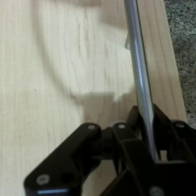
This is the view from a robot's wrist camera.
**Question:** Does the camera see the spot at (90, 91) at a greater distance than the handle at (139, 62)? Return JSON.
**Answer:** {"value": true}

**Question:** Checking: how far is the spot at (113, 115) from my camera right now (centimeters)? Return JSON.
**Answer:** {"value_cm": 18.5}

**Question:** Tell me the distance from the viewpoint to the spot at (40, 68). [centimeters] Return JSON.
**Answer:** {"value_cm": 19.4}

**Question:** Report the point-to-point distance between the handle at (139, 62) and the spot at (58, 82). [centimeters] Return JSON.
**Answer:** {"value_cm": 7.9}

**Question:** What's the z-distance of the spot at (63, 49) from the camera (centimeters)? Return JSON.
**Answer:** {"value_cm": 20.1}

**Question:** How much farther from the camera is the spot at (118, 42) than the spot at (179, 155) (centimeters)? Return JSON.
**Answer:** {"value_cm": 10.3}

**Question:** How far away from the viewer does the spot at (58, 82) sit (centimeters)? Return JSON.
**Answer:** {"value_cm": 19.1}

